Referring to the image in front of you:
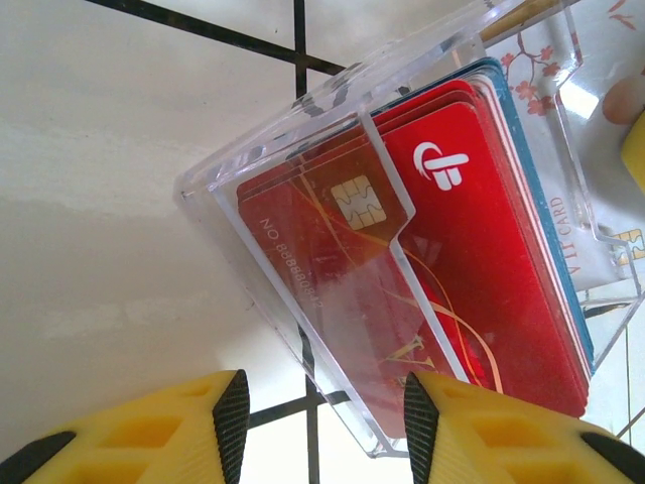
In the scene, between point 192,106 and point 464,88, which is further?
point 192,106

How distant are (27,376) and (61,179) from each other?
39mm

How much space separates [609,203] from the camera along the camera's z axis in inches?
4.68

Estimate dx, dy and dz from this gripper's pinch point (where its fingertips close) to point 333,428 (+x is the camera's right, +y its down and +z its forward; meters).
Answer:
(0.002, 0.022, 0.028)

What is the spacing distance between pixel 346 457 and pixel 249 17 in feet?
0.432

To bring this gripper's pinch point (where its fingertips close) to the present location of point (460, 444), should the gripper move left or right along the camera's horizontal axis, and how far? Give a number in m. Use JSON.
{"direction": "right", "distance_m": 0.020}

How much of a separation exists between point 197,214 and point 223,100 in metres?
0.030

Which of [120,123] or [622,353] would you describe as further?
[622,353]

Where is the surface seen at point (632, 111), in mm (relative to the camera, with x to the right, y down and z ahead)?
(86, -37, 109)

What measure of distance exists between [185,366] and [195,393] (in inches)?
0.66

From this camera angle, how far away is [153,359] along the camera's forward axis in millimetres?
90

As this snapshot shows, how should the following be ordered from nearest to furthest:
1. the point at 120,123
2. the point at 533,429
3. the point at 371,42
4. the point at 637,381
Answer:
the point at 533,429 → the point at 120,123 → the point at 371,42 → the point at 637,381

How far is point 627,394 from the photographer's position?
0.994 feet

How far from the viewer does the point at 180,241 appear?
94mm

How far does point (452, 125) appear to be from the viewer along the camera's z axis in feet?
0.234

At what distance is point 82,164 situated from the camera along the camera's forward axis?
8.2 centimetres

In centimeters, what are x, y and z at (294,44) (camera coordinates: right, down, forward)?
(-0.8, -5.8, 11.5)

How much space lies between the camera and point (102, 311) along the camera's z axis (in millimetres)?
83

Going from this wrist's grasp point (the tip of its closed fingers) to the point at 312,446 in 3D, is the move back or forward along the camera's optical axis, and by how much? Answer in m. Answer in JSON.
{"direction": "forward", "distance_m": 0.023}

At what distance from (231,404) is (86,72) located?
7.5 cm

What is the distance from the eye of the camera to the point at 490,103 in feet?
0.228

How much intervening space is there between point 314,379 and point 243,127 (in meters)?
0.074

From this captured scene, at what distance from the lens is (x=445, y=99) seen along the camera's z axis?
70 millimetres

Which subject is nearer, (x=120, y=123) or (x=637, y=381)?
(x=120, y=123)

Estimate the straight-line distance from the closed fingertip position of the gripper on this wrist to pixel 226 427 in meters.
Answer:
0.026

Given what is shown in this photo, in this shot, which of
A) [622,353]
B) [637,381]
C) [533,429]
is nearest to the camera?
[533,429]

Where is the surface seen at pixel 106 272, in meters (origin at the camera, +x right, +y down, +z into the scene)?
(-0.045, 0.006, 0.084)
